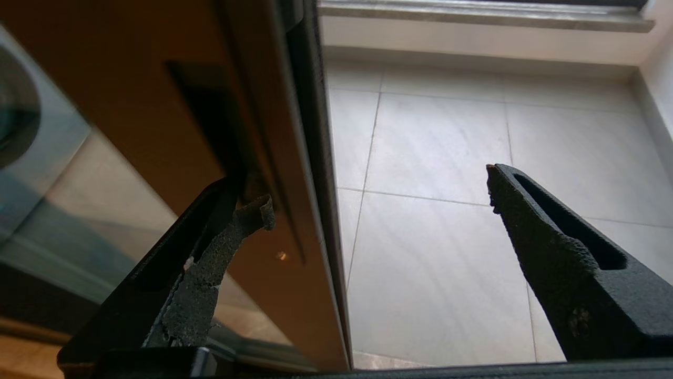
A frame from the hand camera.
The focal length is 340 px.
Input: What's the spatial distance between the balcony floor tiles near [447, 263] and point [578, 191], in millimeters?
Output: 632 millimeters
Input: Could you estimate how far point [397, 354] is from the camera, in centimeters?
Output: 107.8 centimeters
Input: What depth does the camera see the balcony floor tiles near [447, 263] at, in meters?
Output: 1.211 meters
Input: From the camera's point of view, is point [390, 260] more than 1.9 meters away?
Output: Nope
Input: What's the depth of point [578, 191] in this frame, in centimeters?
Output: 133.1 centimeters
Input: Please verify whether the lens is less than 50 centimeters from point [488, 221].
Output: Nope
